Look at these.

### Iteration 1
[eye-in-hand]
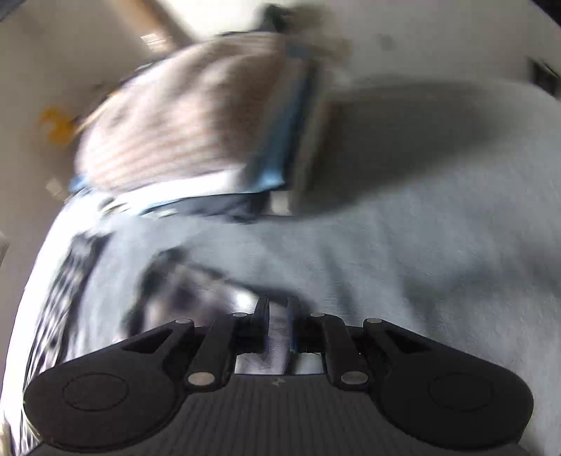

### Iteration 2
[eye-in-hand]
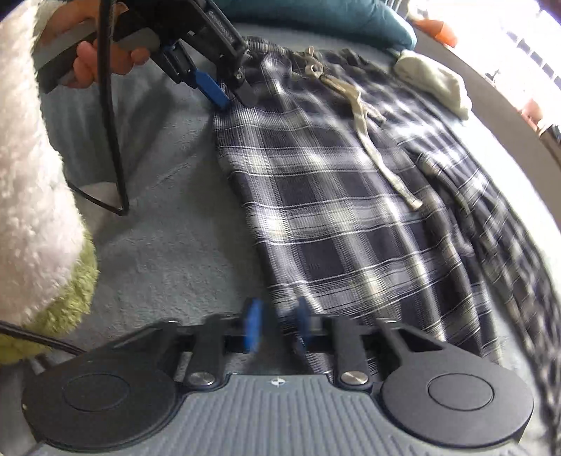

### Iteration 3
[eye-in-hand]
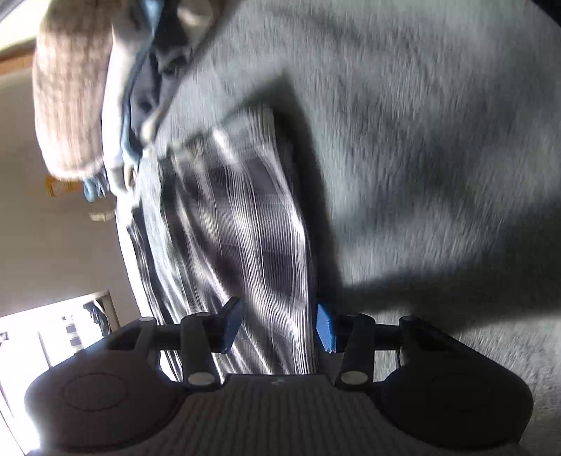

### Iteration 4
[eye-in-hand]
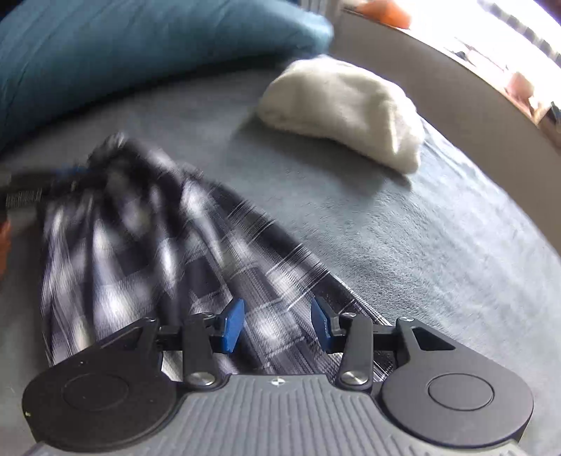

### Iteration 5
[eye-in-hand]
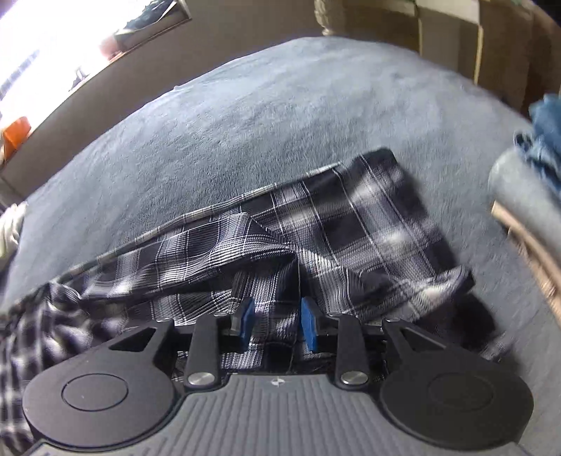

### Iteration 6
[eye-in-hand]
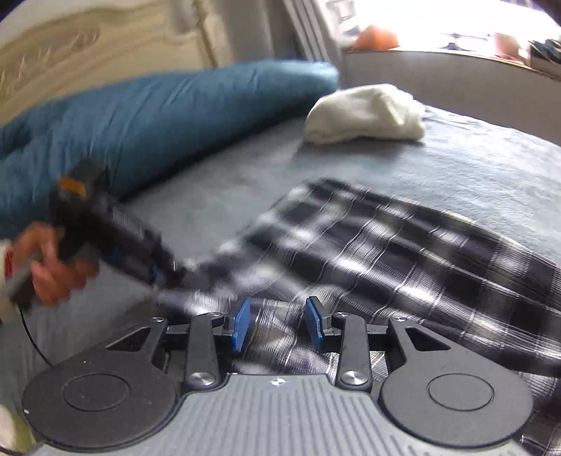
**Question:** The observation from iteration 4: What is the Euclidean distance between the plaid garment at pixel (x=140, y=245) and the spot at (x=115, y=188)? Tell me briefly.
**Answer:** That's roughly 68 millimetres.

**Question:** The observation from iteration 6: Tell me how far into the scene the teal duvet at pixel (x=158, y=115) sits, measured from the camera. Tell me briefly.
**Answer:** The camera is 474 millimetres from the teal duvet at pixel (x=158, y=115).

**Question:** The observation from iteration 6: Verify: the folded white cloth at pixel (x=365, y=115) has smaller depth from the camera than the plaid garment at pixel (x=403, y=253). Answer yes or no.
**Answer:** no

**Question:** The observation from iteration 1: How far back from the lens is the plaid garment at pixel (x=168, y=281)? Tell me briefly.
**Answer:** 272 millimetres from the camera.

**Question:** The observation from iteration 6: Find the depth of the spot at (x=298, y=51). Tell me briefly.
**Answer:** It's about 1032 millimetres away.

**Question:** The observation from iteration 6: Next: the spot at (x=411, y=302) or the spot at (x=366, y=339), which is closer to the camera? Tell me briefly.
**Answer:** Looks like the spot at (x=366, y=339).

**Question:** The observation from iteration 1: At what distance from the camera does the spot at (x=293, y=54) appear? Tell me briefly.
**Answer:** It's roughly 250 millimetres from the lens.

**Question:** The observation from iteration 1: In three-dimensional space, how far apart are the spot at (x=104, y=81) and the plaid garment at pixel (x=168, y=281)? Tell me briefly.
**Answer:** Around 1714 millimetres, point to point.

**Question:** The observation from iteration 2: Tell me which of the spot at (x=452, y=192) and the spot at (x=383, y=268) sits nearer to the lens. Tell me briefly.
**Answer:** The spot at (x=383, y=268) sits closer.

